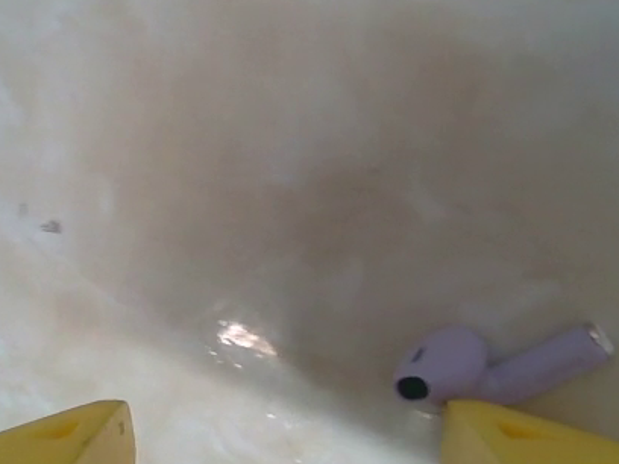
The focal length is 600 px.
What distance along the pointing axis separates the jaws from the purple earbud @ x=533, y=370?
8mm
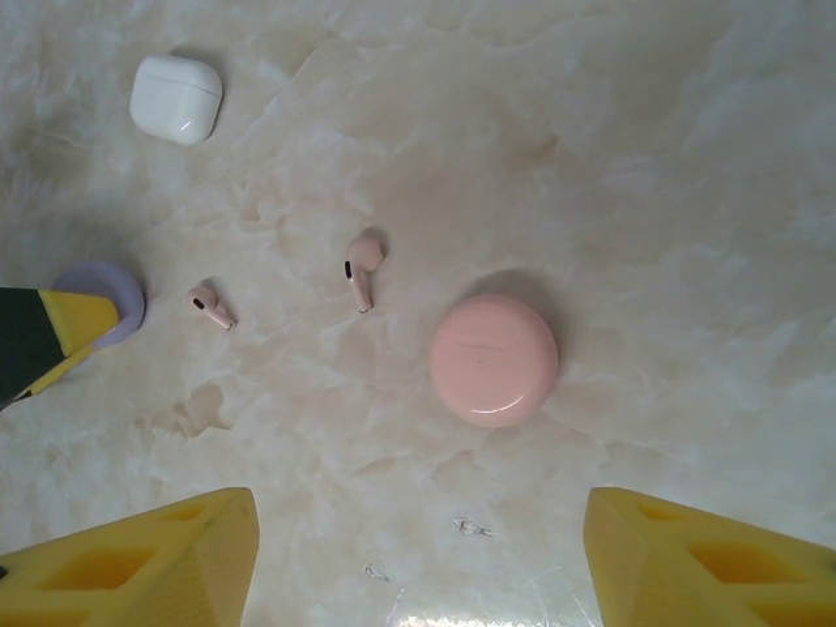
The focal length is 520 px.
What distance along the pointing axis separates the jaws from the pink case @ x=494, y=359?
91mm
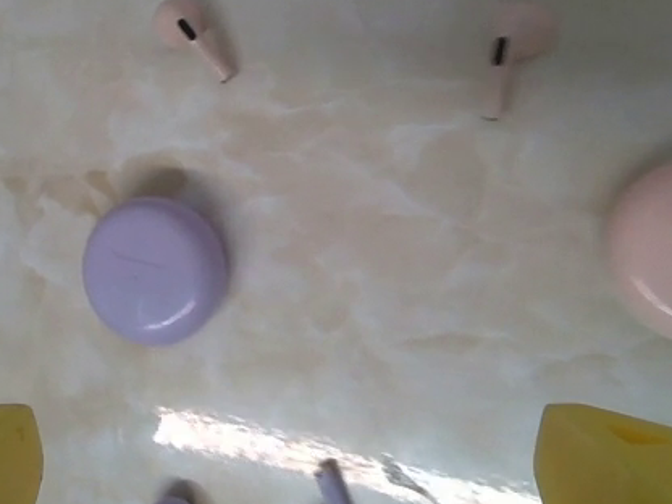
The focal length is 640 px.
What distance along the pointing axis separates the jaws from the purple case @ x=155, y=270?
101mm
